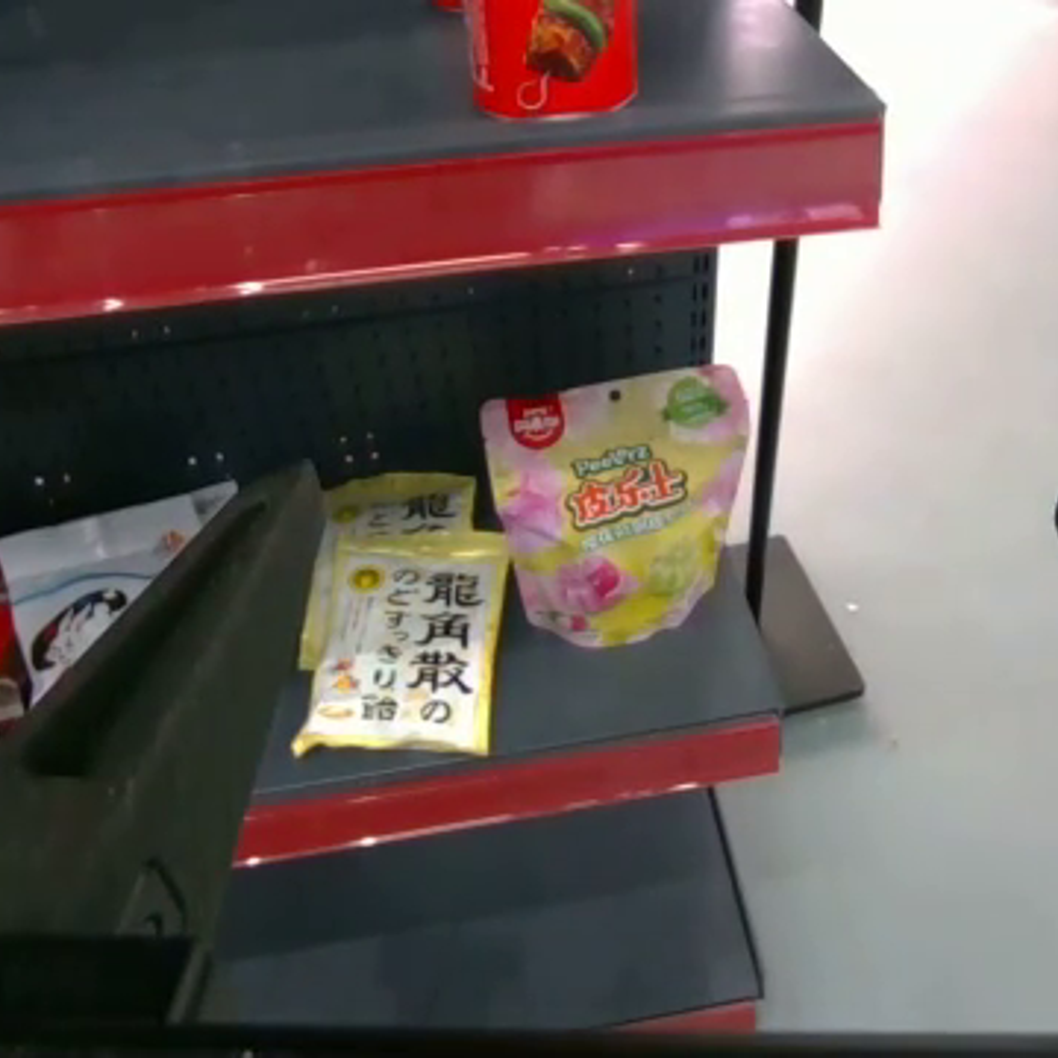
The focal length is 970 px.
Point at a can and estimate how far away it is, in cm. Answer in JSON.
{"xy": [551, 45], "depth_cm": 33.7}
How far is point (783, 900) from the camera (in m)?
1.119
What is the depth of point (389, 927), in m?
0.975
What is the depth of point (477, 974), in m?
0.947
